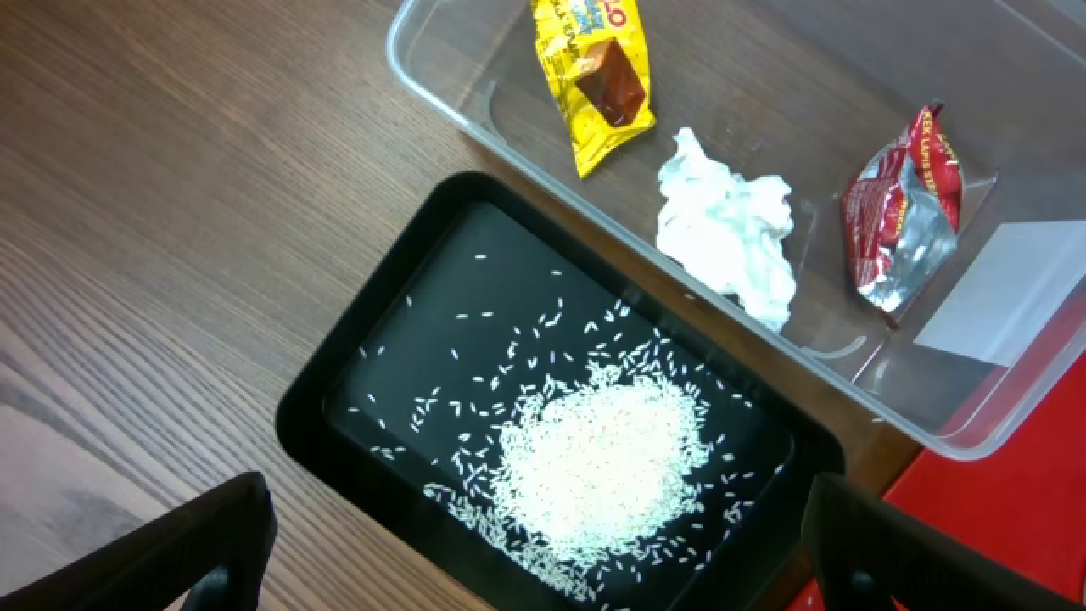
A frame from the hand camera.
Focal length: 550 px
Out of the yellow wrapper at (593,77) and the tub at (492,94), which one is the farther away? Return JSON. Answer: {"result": "tub"}
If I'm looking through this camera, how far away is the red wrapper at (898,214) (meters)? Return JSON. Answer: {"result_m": 0.278}
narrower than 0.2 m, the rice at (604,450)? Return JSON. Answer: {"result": true}
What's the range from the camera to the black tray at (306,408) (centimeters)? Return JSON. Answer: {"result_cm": 32.9}
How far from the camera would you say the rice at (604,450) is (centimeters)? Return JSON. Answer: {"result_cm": 33.3}
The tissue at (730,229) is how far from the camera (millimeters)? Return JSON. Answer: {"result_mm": 293}
